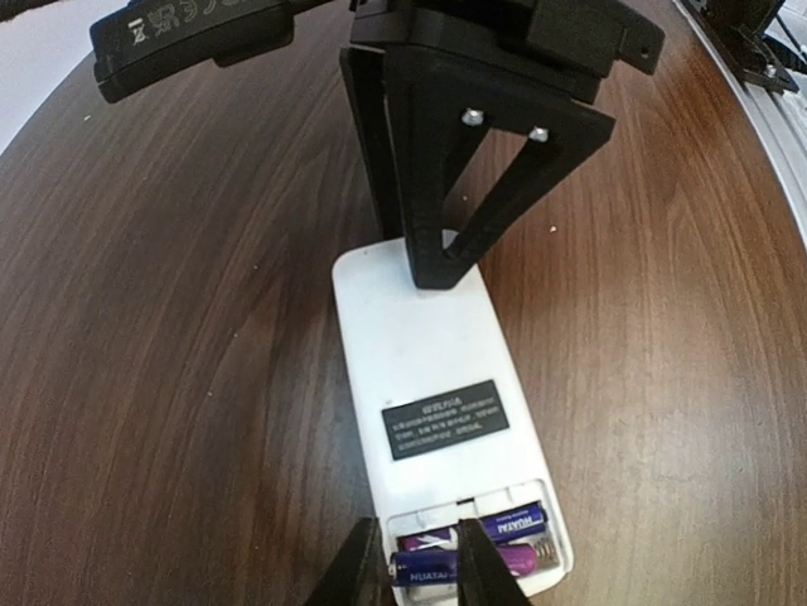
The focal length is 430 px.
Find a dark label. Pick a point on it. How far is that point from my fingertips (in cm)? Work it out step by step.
Where the fingertips would meet: pixel (418, 536), depth ~ 9.3 cm
Dark label: pixel (447, 419), depth ~ 12.7 cm
Ahead = object depth - fingertip depth = 12.7 - 9.3 = 3.4 cm
Right of the fingertips ~ 0.9 cm
Down from the fingertips ~ -2.1 cm
Total distance = sqrt(ahead**2 + right**2 + down**2) = sqrt(3.4**2 + 0.9**2 + (-2.1)**2) = 4.1 cm
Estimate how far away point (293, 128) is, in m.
0.223
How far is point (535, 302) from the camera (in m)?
0.163
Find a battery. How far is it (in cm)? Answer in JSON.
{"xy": [426, 567], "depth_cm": 10.2}
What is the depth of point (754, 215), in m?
0.176
